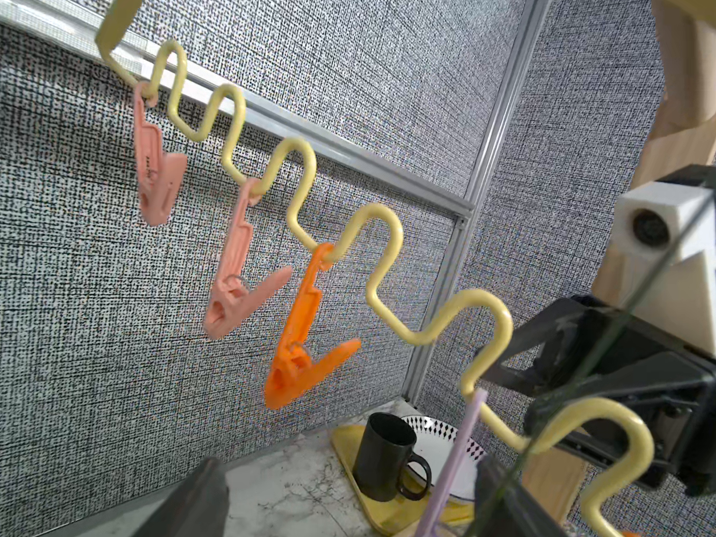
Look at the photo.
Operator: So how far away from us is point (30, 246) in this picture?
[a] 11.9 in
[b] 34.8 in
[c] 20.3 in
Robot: a
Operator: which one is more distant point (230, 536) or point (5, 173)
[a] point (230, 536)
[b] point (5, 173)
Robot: a
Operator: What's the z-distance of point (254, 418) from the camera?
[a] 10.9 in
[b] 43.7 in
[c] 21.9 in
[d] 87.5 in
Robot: c
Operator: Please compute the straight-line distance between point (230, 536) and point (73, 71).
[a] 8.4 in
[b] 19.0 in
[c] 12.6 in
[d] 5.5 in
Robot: b
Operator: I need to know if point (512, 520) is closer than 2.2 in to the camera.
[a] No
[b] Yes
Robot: a
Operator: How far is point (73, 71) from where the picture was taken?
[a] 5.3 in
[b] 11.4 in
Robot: b
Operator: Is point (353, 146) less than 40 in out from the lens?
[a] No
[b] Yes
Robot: b
